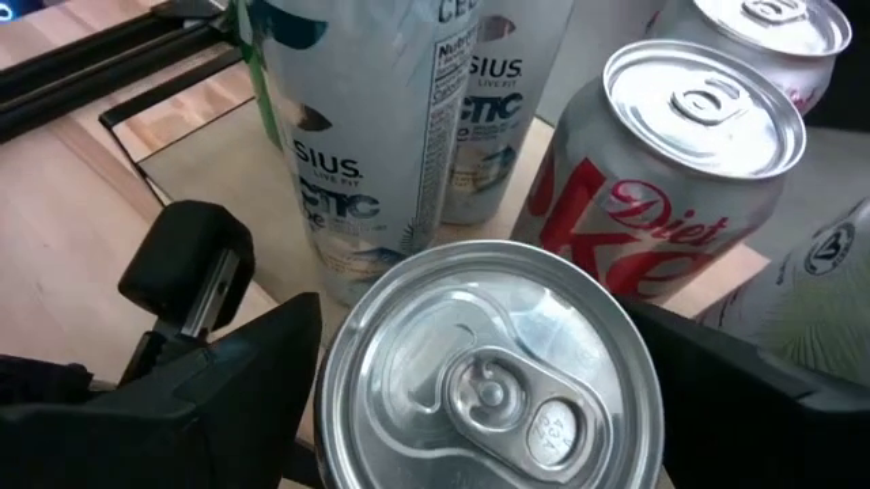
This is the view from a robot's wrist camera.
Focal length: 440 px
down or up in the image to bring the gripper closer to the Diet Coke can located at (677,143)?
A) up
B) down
A)

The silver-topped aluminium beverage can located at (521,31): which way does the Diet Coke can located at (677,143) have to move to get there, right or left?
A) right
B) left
B)

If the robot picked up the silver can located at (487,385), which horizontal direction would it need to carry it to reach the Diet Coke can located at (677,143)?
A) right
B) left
A)

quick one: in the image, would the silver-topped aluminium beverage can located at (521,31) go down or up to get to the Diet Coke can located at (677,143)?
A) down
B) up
A)

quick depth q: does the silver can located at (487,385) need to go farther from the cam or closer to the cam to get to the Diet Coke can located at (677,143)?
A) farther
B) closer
A)

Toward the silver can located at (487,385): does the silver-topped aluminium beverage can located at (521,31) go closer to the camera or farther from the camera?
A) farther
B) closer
B)

